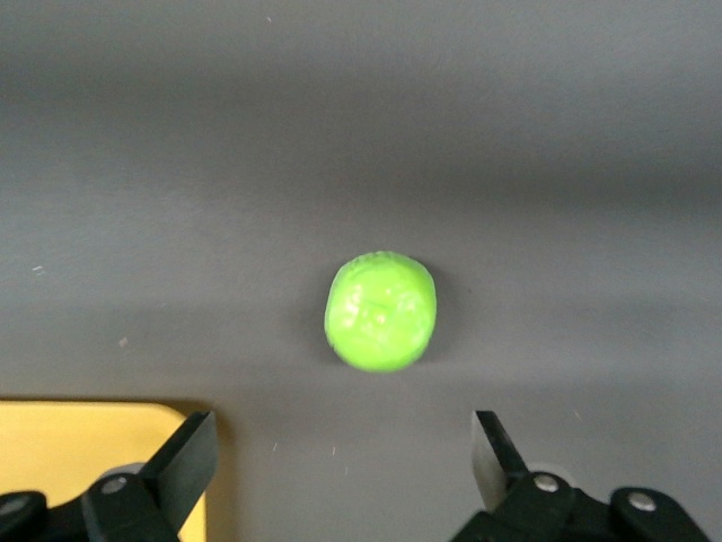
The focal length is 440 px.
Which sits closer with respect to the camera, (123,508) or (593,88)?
(123,508)

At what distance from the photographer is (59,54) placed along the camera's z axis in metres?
0.300

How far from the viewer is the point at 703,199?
298 millimetres

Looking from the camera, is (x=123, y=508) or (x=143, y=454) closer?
(x=123, y=508)

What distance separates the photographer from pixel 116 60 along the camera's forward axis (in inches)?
11.79

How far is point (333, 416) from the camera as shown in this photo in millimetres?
311

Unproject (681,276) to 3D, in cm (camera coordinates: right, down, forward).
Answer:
(22.1, 0.2, 30.1)

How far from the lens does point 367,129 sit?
29.9 centimetres

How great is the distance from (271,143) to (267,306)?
11.3 cm

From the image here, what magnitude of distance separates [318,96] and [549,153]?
0.163 m

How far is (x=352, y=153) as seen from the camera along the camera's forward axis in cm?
30.0

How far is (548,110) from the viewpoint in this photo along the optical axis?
29.6 centimetres

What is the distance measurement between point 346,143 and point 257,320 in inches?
5.41

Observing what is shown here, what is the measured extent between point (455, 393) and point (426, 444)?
0.042 metres

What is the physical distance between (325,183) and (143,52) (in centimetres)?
15.5

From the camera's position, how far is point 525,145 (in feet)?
0.976

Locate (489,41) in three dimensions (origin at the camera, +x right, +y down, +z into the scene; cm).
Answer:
(8.5, -15.7, 29.4)

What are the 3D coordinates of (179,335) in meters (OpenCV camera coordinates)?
(-0.131, 0.045, 0.309)

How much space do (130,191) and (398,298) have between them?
20.7 centimetres

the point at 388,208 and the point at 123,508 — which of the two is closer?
the point at 123,508

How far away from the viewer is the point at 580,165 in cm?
29.8
